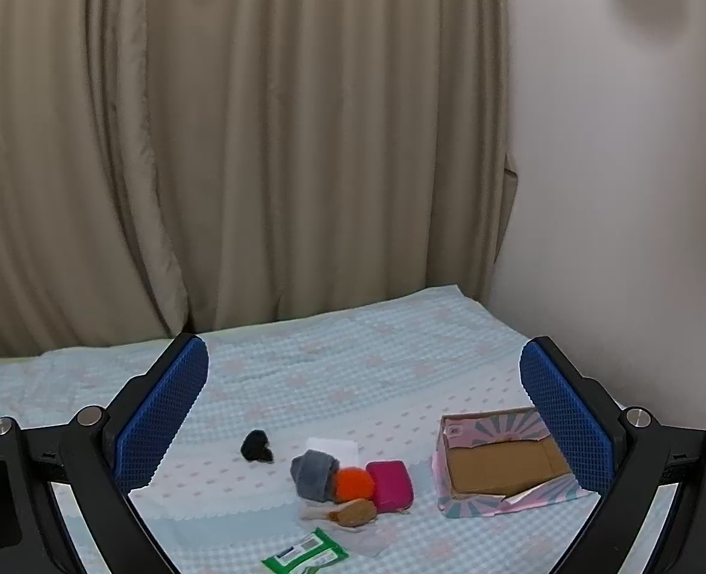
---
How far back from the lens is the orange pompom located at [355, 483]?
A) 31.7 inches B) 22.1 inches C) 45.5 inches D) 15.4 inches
B) 22.1 inches
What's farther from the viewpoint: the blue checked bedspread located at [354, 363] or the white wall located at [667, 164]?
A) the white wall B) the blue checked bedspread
B) the blue checked bedspread
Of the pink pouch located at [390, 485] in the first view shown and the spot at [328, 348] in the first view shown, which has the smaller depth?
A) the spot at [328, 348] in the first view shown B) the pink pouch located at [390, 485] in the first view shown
B) the pink pouch located at [390, 485] in the first view shown
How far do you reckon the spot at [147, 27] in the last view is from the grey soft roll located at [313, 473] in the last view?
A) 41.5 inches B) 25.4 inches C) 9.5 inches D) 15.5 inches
A) 41.5 inches
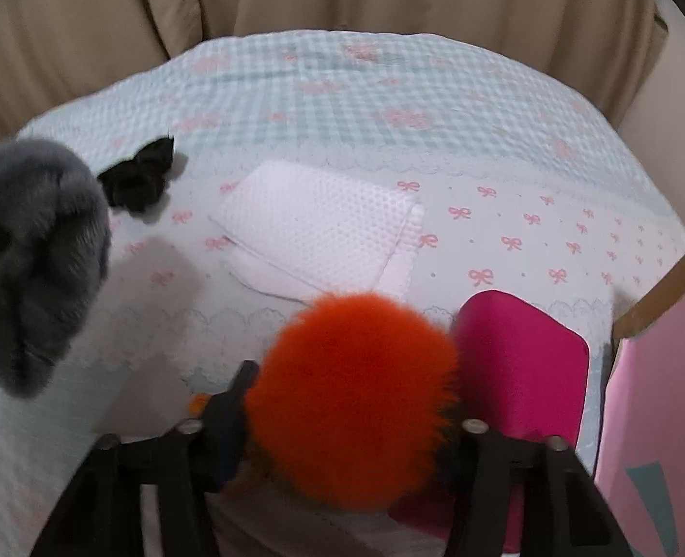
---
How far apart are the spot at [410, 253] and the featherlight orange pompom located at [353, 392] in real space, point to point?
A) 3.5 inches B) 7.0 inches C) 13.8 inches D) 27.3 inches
A) 3.5 inches
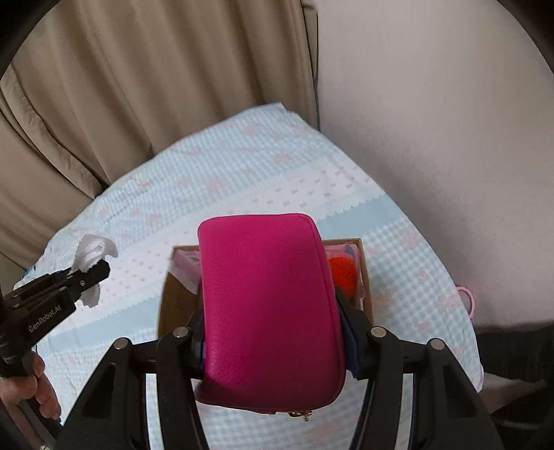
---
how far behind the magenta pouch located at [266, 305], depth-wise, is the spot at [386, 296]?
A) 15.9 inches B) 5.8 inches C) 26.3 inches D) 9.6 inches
D) 9.6 inches
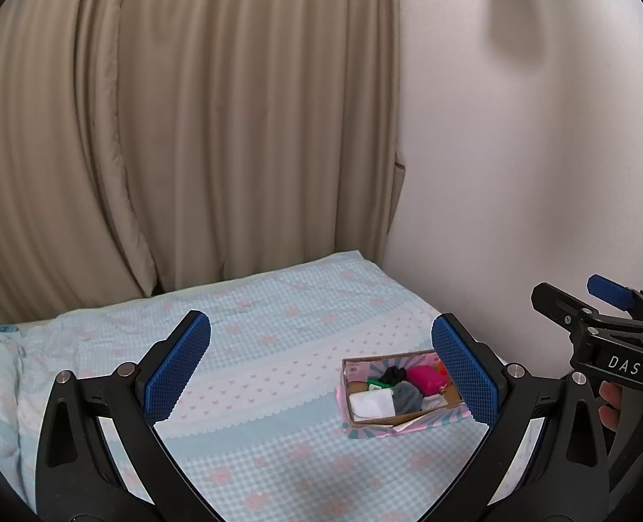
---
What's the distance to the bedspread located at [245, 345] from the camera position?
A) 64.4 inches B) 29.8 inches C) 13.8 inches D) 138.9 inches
B) 29.8 inches
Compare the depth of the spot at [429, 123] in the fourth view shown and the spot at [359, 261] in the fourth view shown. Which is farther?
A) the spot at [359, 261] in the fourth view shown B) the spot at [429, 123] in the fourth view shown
A) the spot at [359, 261] in the fourth view shown
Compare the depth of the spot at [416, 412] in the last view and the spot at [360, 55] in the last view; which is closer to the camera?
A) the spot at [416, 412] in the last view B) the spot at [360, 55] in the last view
A) the spot at [416, 412] in the last view
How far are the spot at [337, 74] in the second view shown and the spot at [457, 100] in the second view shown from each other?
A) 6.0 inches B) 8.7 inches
A) 6.0 inches
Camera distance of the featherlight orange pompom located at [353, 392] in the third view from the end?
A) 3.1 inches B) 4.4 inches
A) 3.1 inches
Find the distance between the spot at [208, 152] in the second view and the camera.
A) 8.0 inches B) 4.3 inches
A) 8.0 inches
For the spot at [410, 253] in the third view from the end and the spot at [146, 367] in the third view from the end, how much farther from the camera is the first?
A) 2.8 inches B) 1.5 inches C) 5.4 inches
B) 1.5 inches
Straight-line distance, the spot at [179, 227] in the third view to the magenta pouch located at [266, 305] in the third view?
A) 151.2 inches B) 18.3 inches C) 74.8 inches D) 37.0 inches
B) 18.3 inches
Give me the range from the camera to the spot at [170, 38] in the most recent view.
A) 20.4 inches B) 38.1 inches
A) 20.4 inches
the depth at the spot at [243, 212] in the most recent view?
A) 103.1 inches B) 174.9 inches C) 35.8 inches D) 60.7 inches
C) 35.8 inches
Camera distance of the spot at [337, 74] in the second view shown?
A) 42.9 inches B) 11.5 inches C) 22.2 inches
B) 11.5 inches
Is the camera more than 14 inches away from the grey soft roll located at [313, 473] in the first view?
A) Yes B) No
A) Yes
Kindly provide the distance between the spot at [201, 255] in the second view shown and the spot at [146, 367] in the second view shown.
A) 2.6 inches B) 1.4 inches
A) 2.6 inches
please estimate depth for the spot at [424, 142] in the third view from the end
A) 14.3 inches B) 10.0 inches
B) 10.0 inches
